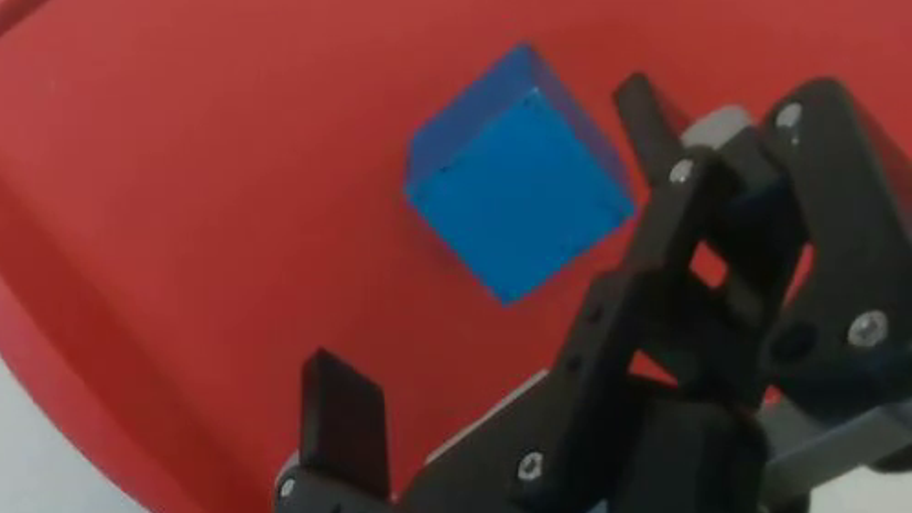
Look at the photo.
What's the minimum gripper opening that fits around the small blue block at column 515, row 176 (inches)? 2.2
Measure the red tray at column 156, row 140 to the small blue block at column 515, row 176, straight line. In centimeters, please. 12.8
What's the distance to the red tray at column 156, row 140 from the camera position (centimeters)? 38.1
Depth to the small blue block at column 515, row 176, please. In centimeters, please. 32.7
